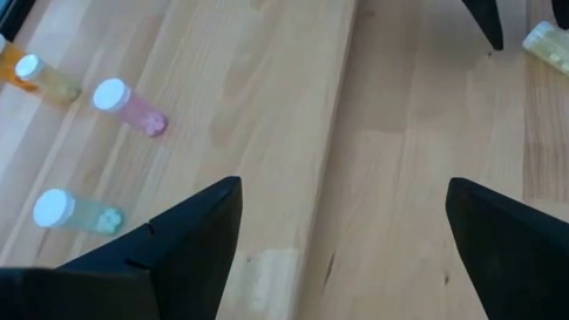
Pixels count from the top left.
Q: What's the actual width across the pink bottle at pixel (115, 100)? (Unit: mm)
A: Just about 23 mm.
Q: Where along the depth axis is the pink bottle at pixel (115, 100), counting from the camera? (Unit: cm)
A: Somewhere near 28.2 cm.
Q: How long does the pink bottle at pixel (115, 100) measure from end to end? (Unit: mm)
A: It's about 65 mm long.
